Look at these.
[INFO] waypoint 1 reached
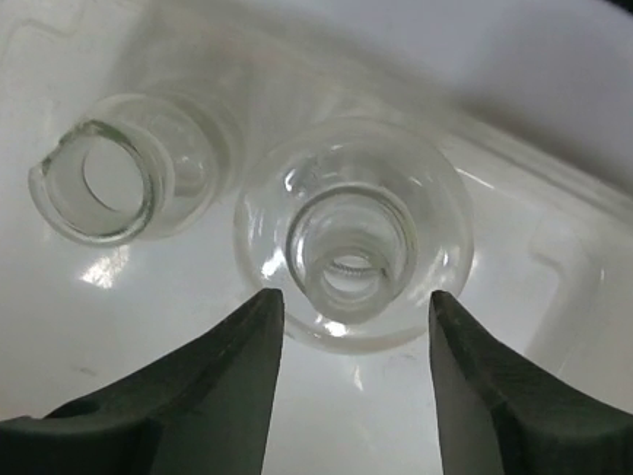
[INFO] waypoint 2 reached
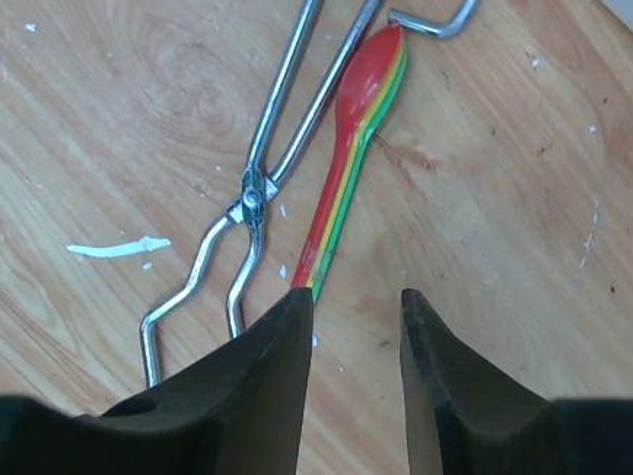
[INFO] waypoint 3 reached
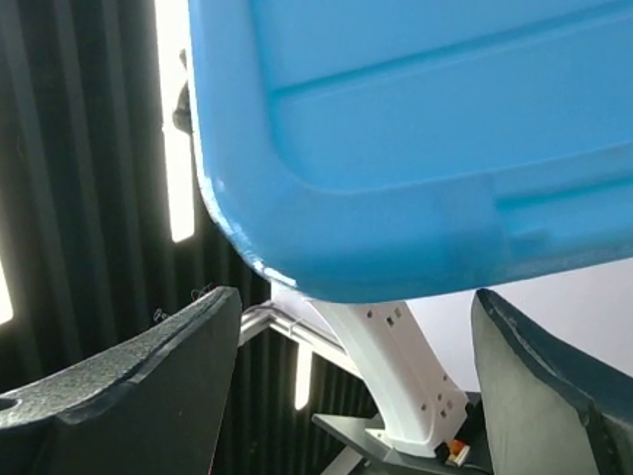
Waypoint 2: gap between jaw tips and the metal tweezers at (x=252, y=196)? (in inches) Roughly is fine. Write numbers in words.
two inches
